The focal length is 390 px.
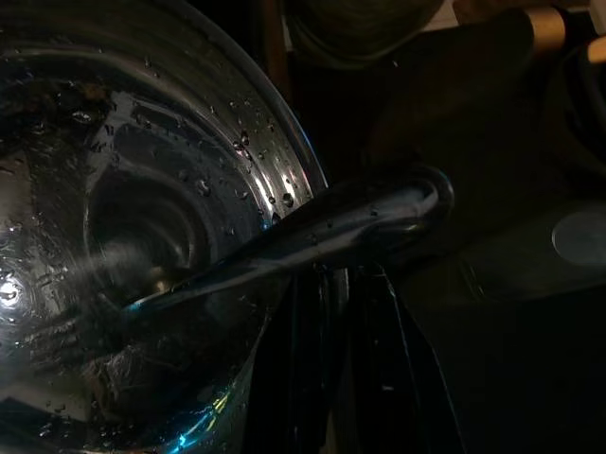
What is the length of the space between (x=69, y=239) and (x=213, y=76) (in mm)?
79

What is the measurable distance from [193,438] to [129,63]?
0.130 metres

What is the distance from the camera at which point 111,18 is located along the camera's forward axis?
12.8cm

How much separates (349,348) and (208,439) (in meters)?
0.073

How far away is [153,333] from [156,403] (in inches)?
0.92

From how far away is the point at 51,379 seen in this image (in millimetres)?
134

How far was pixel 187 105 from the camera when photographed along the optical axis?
0.455ft

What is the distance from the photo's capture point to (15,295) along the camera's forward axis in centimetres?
13.7

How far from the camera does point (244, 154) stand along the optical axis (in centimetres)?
14.1

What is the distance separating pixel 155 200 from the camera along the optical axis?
14.5 cm

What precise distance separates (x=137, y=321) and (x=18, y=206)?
60mm

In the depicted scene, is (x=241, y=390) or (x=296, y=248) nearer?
(x=296, y=248)

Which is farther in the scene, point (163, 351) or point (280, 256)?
point (163, 351)

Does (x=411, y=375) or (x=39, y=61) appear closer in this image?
(x=411, y=375)

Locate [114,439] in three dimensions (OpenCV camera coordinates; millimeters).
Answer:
(-64, 72, 127)

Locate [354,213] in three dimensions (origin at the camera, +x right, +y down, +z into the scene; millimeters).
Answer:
(10, -2, 82)

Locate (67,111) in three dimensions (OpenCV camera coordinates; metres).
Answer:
(-0.085, -0.040, 0.137)

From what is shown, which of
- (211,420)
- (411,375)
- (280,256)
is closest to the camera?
(411,375)

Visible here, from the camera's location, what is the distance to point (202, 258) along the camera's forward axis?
5.62 inches

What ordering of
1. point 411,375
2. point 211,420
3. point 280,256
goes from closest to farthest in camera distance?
1. point 411,375
2. point 280,256
3. point 211,420

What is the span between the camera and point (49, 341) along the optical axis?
0.136m

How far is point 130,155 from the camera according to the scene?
142 millimetres

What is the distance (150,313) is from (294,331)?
0.254ft
